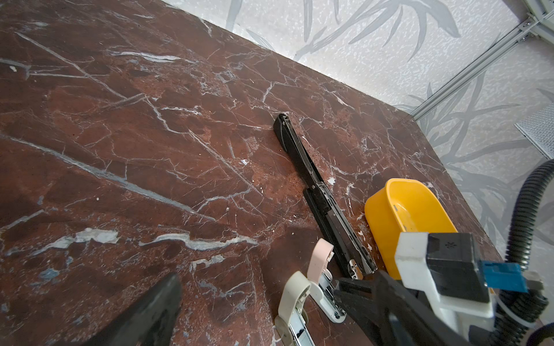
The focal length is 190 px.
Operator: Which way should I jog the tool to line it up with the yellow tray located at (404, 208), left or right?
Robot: Right, judging by the image.
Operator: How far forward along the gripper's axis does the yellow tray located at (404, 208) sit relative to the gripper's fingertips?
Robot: Approximately 28.0 cm.
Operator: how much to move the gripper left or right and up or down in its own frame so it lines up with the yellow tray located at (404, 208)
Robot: Move the gripper 28.4 cm right and 16.7 cm down.
